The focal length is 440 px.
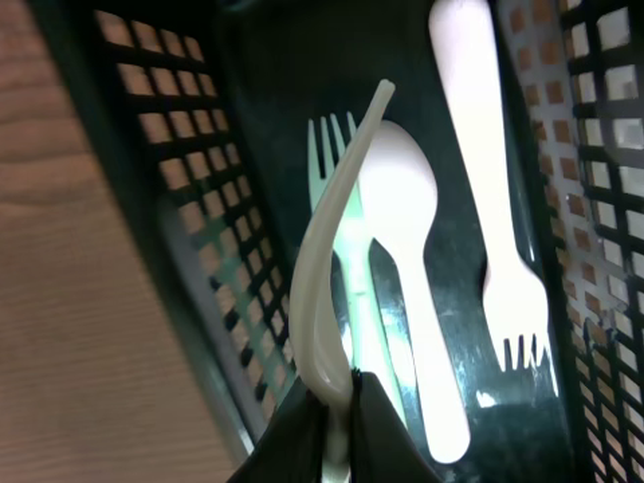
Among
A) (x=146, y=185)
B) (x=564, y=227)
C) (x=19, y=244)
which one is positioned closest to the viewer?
(x=146, y=185)

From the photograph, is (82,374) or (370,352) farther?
(82,374)

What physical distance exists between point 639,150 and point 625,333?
6.2 cm

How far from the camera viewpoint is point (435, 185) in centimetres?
17.4

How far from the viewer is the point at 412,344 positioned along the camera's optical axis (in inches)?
7.65

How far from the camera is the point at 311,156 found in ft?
0.570

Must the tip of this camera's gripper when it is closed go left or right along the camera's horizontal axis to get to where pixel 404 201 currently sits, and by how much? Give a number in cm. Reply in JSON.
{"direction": "right", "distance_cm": 3.2}

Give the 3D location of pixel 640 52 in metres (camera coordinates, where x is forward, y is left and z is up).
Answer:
(0.093, -0.070, 0.041)

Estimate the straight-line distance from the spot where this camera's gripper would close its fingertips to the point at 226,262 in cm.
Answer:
5.3

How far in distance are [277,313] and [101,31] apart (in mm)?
102

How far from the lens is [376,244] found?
0.182 meters

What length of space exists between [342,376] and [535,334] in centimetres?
14.2

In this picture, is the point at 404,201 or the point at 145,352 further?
the point at 145,352

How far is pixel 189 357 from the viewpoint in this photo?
11.2 cm

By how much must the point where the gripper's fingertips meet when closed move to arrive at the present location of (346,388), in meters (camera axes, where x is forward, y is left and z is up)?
(-0.014, -0.004, 0.006)

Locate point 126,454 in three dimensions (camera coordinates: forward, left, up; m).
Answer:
(0.231, 0.103, -0.113)

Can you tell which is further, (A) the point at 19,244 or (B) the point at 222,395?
(A) the point at 19,244

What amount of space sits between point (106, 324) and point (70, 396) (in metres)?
0.049

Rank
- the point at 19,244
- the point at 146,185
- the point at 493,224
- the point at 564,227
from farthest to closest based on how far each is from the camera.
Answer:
1. the point at 19,244
2. the point at 493,224
3. the point at 564,227
4. the point at 146,185

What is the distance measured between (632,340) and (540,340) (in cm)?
6.2

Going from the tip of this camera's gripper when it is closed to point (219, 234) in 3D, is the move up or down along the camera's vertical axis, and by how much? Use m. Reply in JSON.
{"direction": "up", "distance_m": 0.036}

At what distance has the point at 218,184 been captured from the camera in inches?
5.46

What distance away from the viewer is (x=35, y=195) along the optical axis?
193 mm

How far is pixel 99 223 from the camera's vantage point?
0.195 metres

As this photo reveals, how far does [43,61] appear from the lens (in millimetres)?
176

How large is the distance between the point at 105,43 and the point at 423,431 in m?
0.199

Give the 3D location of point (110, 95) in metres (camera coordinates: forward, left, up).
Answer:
(0.098, 0.047, 0.032)
